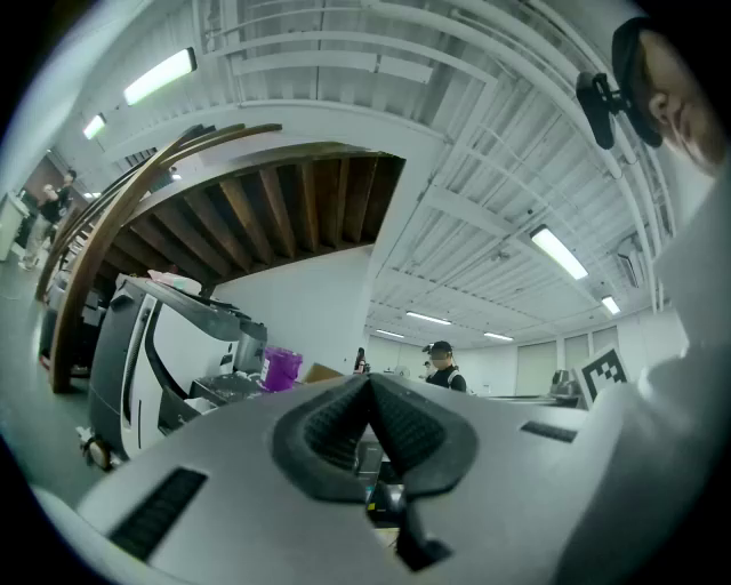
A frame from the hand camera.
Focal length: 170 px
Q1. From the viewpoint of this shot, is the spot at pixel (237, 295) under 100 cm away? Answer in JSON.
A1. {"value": false}

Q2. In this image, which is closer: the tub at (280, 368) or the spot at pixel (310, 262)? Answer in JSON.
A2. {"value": "tub at (280, 368)"}

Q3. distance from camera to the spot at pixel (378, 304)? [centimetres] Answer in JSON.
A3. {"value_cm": 424}

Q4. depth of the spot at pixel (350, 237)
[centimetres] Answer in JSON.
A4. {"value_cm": 210}

